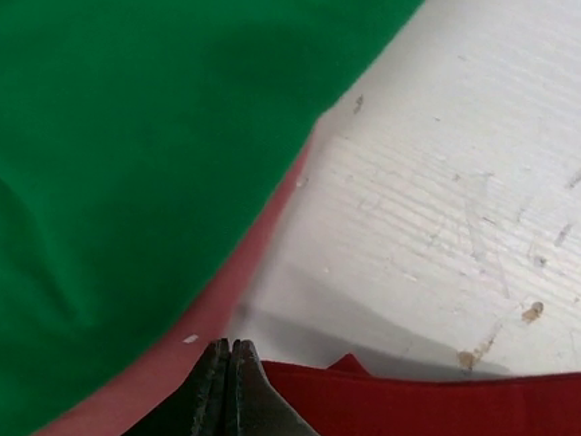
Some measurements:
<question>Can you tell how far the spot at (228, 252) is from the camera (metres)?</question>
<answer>approximately 0.153 metres</answer>
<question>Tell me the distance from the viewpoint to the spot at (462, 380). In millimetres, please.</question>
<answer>approximately 203 millimetres</answer>
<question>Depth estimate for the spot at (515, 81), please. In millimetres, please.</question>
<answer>approximately 196 millimetres</answer>
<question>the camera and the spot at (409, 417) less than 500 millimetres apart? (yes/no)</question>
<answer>yes</answer>
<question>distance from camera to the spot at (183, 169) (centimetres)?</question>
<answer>approximately 12.6 centimetres</answer>
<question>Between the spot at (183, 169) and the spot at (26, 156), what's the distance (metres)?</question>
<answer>approximately 0.037 metres</answer>
